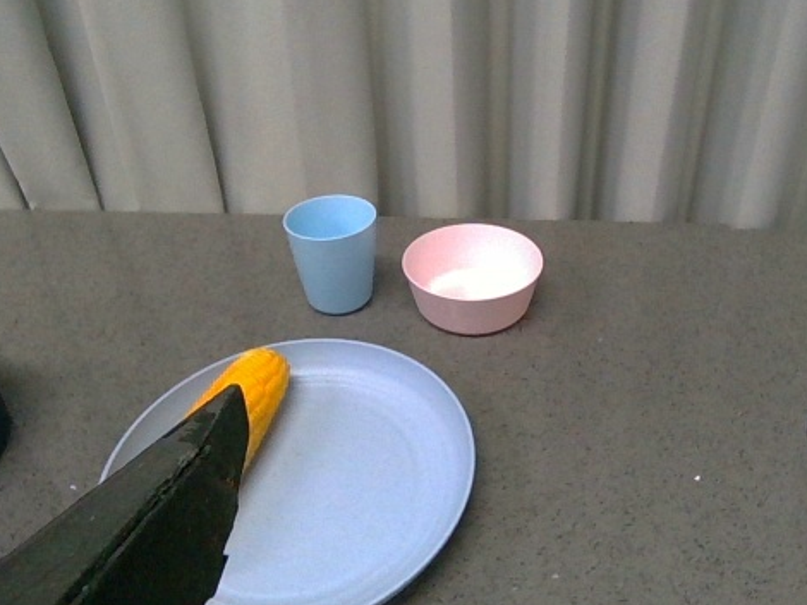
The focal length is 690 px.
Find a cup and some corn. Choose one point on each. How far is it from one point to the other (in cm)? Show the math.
Cup: pixel (323, 262), depth ≈ 55.5 cm
Corn: pixel (261, 370), depth ≈ 46.7 cm
Offset across the image ≈ 7.6 cm
Depth offset = 55.5 - 46.7 = 8.8 cm
Total distance = √(offset across the image² + depth offset²) = √(7.6² + 8.8²) = 11.6 cm
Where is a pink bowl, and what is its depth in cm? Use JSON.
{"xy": [471, 274], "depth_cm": 63.6}
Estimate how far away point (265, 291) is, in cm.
62.5
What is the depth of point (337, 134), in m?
0.698
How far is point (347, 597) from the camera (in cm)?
35.9
